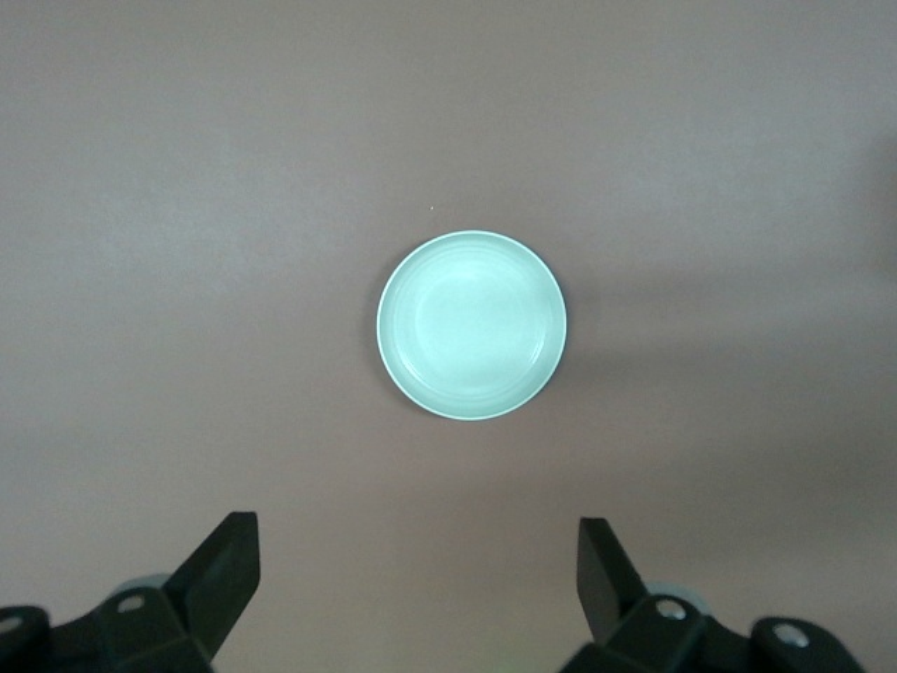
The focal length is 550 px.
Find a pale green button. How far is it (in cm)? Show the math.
Pixel: (471, 316)
Edge pixels: (377, 325), (565, 325)
Apparent size = 565 − 377 = 188 px
True size ≈ 18.0 cm
Depth = focal length × true size ÷ apparent size = 550 × 18.0 ÷ 188 = 52.7 cm
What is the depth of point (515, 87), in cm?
50.3
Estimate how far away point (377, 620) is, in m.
0.580
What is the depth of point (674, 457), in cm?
55.6
